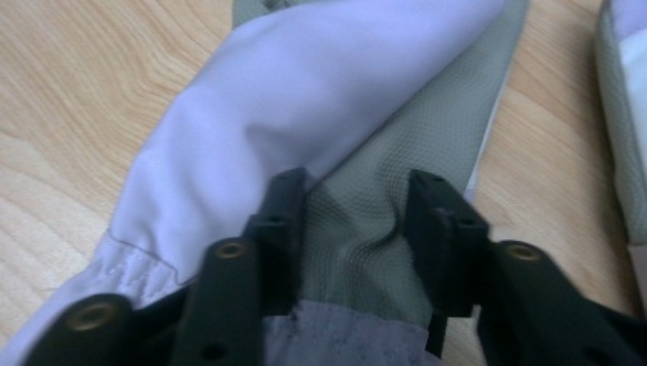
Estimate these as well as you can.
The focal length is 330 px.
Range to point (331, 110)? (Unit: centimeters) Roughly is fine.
9 centimeters.
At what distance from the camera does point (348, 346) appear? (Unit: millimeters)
90 millimeters.
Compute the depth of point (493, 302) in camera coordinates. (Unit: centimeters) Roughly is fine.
6 centimeters.
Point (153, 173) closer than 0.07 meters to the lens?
Nope.
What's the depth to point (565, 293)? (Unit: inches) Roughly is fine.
2 inches.
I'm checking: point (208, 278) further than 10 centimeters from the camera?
Nope.
